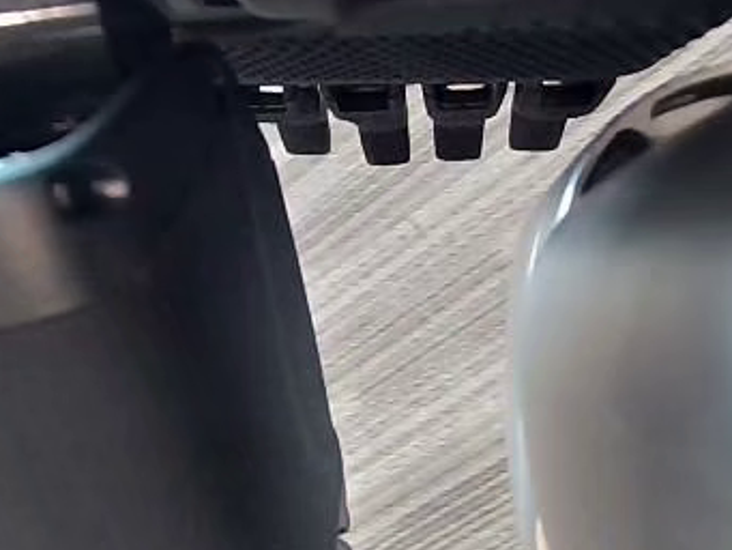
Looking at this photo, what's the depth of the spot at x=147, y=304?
About 42 mm

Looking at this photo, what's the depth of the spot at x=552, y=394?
About 88 mm

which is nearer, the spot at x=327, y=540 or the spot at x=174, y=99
The spot at x=174, y=99

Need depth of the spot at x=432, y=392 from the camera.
About 653 mm

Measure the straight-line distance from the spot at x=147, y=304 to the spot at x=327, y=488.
About 39 mm

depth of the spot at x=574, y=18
About 53 mm

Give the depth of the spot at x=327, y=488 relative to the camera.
About 73 mm

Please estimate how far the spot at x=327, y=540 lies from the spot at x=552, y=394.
About 37 mm

